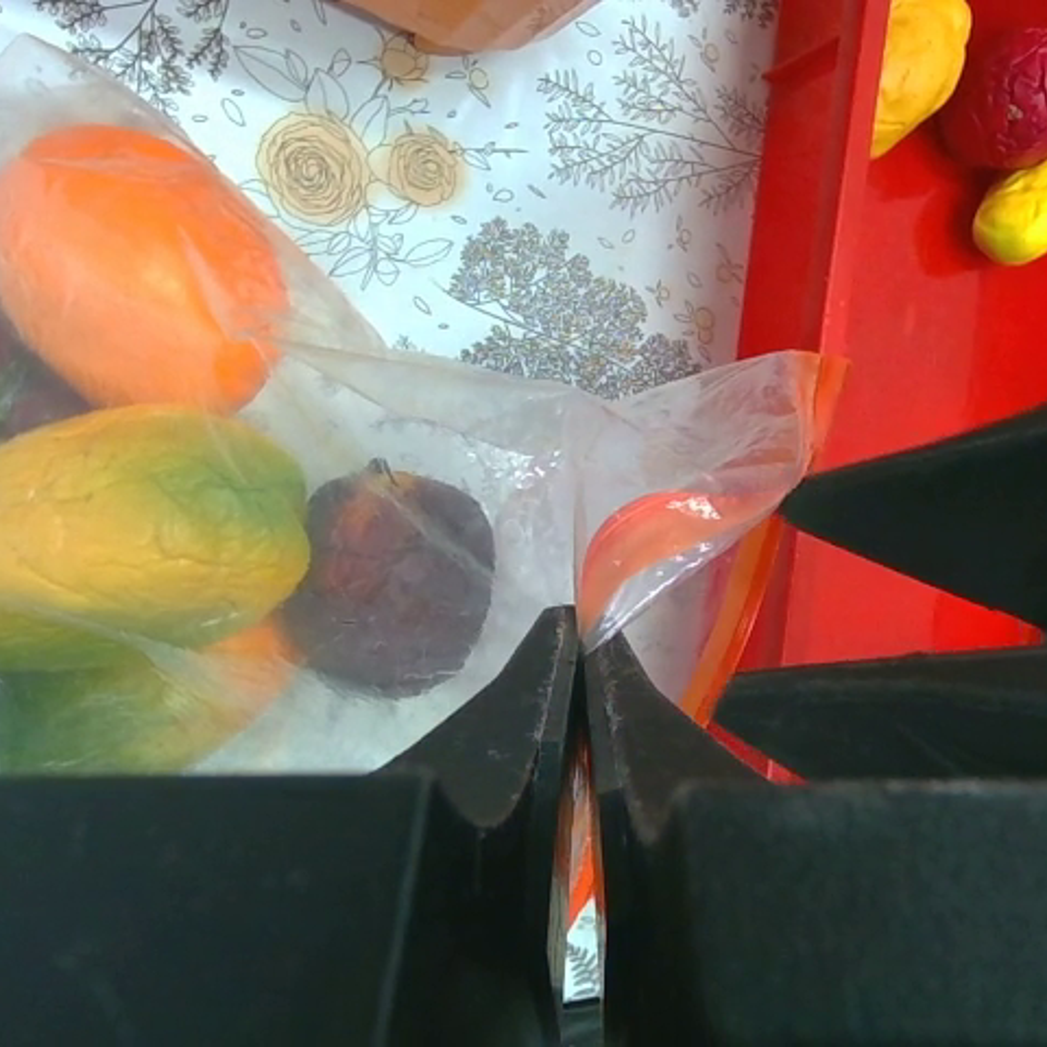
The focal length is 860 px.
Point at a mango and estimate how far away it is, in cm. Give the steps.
Position in the image: (112, 533)
Edges: (94, 413), (111, 663)
Size in pixels = sqrt((111 - 94)**2 + (663 - 413)**2) = 251 px
Physical size ~ 6.4 cm
Depth = focal length * physical size / size in pixels = 860 * 6.4 / 251 = 21.9 cm
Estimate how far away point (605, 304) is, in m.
0.367
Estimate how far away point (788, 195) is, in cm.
37.1
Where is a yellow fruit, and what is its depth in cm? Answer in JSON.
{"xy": [1032, 208], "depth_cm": 43.5}
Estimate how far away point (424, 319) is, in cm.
32.8
